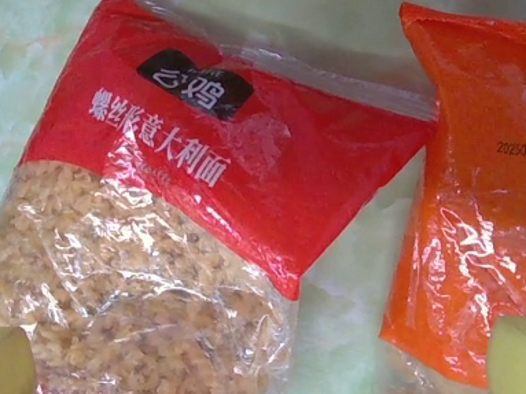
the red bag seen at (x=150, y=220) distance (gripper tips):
0.14 m
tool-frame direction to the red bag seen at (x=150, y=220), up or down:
down
